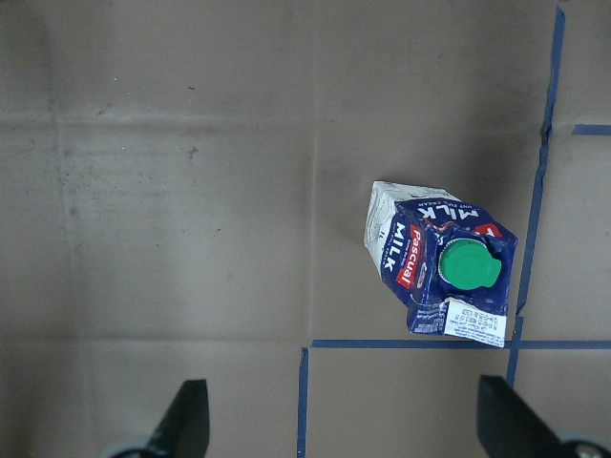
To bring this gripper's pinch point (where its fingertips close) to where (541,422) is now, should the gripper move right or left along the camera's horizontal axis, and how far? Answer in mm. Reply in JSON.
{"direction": "right", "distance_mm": 49}

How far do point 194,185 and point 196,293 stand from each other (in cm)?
11.5

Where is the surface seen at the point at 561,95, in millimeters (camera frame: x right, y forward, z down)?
(247, 428, -131)

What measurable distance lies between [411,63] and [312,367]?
1.093ft

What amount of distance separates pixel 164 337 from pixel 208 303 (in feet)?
0.206

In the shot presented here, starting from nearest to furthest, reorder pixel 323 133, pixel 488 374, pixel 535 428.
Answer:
pixel 535 428 < pixel 323 133 < pixel 488 374

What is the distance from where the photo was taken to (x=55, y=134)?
16.82 inches

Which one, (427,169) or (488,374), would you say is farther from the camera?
(488,374)

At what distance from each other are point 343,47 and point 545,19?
19.1 centimetres

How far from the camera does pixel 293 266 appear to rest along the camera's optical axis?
465 millimetres

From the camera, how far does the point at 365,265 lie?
0.466m

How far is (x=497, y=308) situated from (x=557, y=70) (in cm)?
27.7

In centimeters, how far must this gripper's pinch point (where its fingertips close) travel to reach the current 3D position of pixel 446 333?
14.9

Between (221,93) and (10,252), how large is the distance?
27.3cm

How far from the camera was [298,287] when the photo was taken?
0.471 metres

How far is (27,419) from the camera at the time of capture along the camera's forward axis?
50.1 centimetres

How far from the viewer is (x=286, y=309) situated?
0.476m

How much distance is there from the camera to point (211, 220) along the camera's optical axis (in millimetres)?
451

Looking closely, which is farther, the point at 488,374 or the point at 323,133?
the point at 488,374

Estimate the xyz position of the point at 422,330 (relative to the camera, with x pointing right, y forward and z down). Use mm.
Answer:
(73, 281, 64)

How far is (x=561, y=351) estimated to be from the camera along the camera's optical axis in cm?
49.4

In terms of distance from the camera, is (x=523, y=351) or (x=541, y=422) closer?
(x=541, y=422)

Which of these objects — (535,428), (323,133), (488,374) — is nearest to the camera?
(535,428)

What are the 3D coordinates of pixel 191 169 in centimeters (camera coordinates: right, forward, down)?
(-11.4, 43.9, -6.1)

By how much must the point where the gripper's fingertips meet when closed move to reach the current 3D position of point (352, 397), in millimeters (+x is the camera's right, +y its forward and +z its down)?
(40, 343, 132)

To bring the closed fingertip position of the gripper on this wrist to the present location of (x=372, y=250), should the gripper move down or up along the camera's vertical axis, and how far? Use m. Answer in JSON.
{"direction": "up", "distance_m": 0.040}

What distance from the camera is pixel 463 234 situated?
0.277 m
